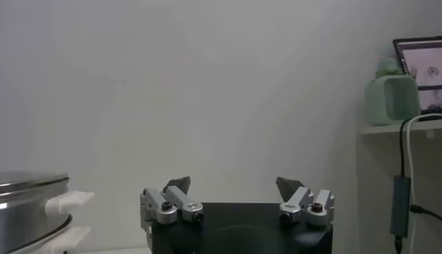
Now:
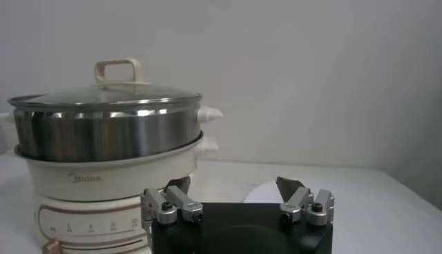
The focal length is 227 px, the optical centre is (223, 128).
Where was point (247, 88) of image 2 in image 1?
[154, 161]
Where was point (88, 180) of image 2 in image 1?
out of view
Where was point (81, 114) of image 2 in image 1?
out of view
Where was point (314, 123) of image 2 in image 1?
[226, 192]
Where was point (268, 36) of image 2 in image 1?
[172, 109]
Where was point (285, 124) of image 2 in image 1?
[197, 196]
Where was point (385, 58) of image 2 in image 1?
[280, 124]
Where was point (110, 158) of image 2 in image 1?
out of view
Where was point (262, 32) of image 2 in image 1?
[165, 105]
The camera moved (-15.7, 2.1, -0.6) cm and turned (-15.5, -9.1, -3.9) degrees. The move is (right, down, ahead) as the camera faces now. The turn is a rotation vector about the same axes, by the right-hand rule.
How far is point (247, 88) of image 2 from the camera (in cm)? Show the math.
Same point in image 1: (154, 161)
Lens distortion: small
Corrected for the turn = (154, 161) rotated by (15.5, 9.1, 3.9) degrees = (192, 96)
Disparity in x = 192 - 247 = -55 px
Pixels from centre = 192 - 223 = -31 px
Depth = (focal length * move right - pixels from centre * move ahead) / disparity = (227 * (-15.7) - (-31) * (-0.6)) / (-55) = (-3563.9 - 18.6) / (-55) = -3582.5 / (-55) = 65.1 cm
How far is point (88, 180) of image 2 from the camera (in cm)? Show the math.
Same point in image 1: out of view, so can't triangulate
Depth by eye: about 28.9 cm
